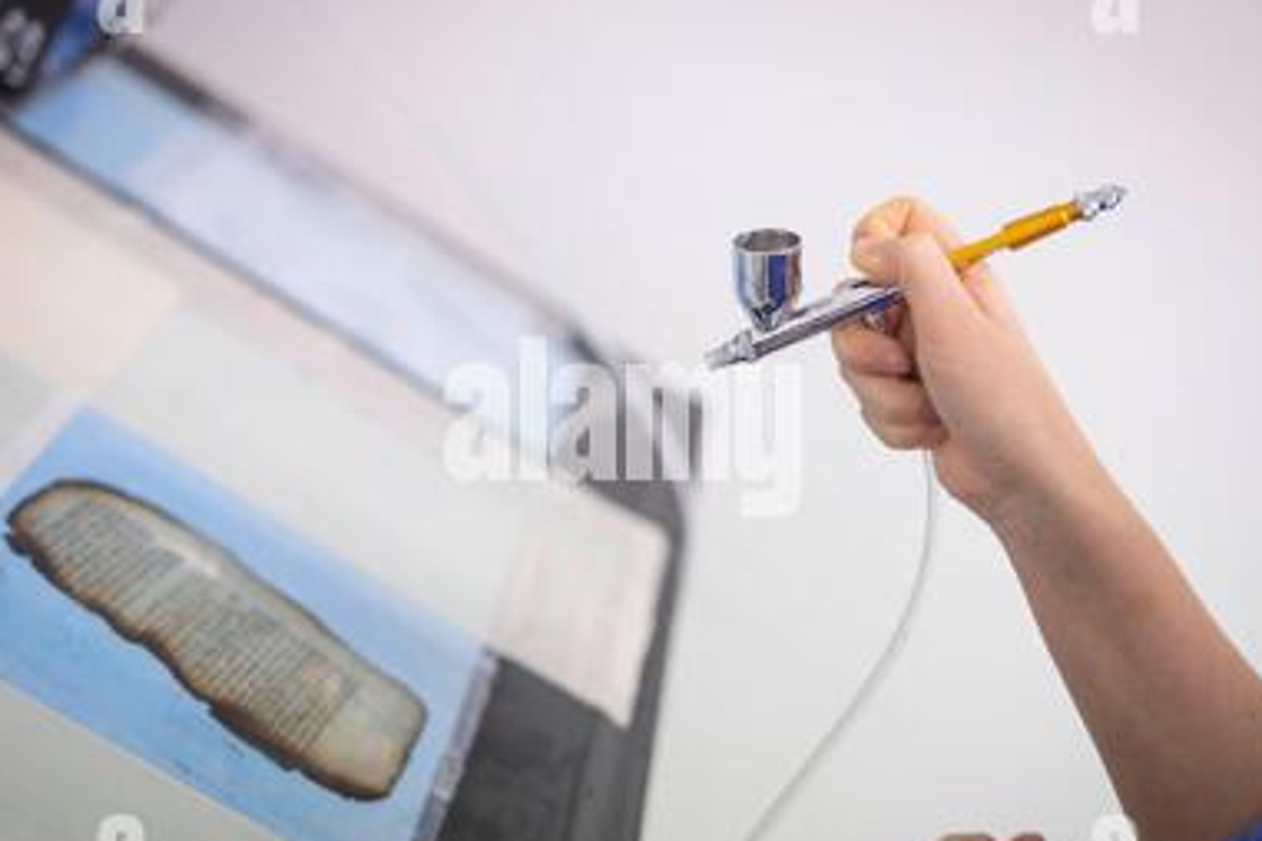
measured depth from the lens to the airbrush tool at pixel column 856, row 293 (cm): 53
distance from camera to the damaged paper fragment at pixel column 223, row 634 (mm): 634
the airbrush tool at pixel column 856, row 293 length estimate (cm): 14
